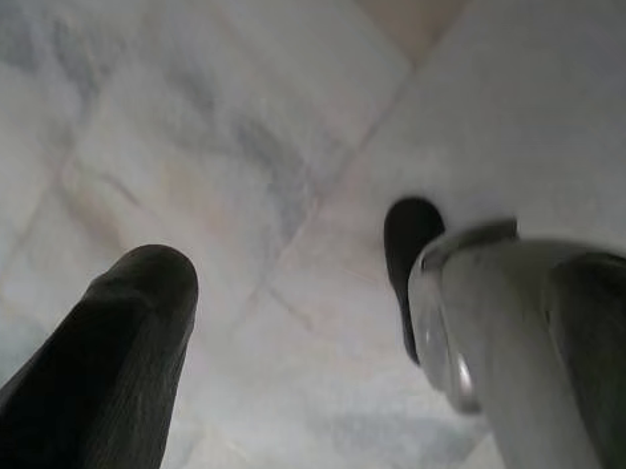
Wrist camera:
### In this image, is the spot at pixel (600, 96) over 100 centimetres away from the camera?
no

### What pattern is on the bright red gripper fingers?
The gripper fingers are black rather than bright red, and they have no obvious printed pattern.

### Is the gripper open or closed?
It's open.

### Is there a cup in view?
No, there isn't.

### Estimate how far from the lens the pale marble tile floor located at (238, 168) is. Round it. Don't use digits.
fifty-eight centimetres

